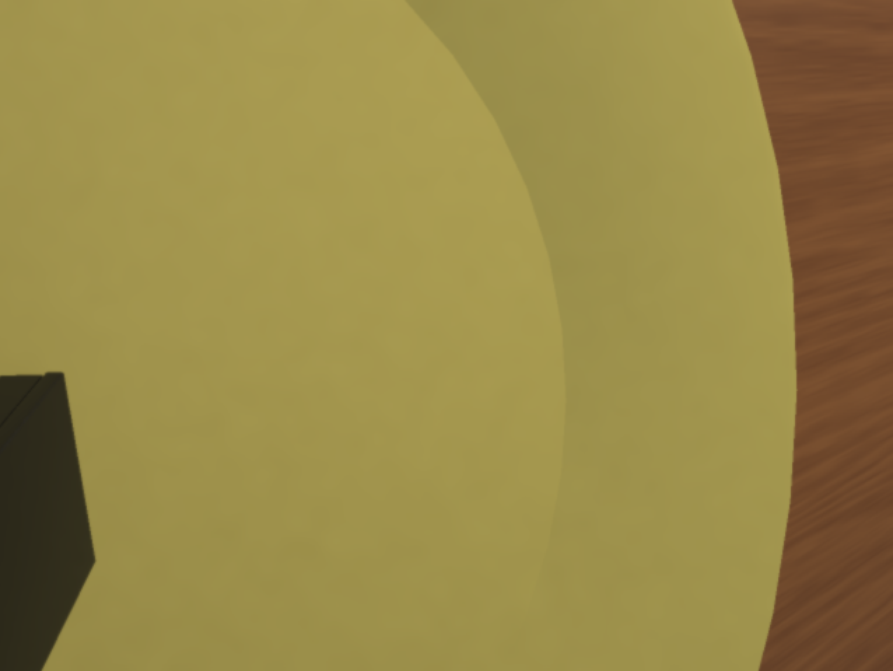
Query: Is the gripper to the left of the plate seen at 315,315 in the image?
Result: No
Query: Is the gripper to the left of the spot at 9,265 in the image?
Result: No
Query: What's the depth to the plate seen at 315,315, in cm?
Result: 13.7 cm
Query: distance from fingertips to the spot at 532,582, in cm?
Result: 7.4 cm
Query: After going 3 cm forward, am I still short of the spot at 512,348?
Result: Yes
